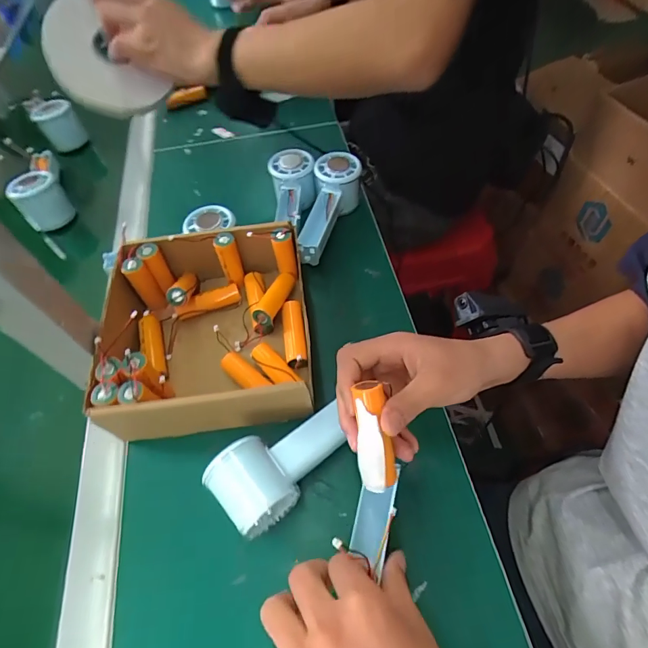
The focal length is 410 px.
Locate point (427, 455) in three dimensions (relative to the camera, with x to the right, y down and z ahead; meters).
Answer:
(0.088, 0.112, 0.352)

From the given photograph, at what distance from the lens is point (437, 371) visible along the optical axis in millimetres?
286

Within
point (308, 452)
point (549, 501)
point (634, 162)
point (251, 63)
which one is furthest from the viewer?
point (634, 162)

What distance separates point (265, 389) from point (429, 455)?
15.1 centimetres

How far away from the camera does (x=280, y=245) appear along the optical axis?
1.381 feet

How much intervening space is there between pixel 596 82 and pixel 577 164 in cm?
33.8

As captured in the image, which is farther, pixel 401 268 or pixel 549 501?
pixel 401 268

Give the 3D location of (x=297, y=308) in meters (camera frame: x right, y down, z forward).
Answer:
(-0.028, -0.016, 0.440)

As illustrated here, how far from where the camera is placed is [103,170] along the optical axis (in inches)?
28.94

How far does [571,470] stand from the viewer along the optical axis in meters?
0.410

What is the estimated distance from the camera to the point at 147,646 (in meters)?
0.293

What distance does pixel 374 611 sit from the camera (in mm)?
217

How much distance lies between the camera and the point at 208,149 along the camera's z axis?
26.38 inches

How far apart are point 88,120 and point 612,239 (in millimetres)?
841

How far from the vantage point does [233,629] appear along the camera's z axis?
30.6cm

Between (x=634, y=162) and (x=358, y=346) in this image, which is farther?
(x=634, y=162)

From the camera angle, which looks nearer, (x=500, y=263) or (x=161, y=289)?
(x=161, y=289)

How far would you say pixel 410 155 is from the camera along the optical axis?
0.557 meters

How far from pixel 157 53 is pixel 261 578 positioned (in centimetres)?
51.5

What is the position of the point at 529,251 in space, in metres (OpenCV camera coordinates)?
(0.430, -0.152, 0.866)

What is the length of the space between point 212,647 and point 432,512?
0.628 feet

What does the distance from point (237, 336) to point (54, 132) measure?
0.495 m

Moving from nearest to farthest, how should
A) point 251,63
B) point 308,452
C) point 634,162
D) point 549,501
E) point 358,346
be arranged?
point 358,346 < point 308,452 < point 549,501 < point 251,63 < point 634,162
